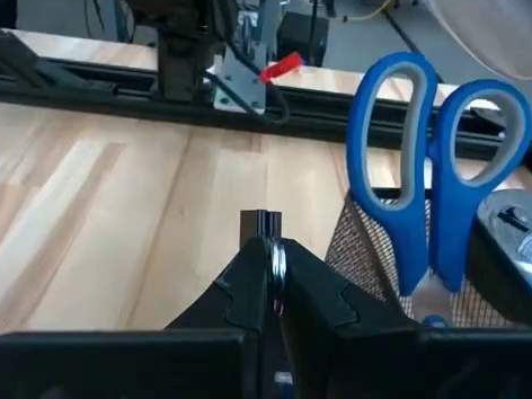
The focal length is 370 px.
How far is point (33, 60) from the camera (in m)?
0.346
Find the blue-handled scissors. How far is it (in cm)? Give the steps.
Pixel: (459, 194)
Edge pixels: (346, 137), (479, 201)
Apparent span = √((479 − 346)² + (201 − 137)²) = 148 px
Real span ≈ 6.0 cm
Depth = focal length × real span ÷ apparent span = 370 × 6.0 ÷ 148 = 15.0 cm
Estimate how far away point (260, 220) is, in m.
0.121
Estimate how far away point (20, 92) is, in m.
0.362
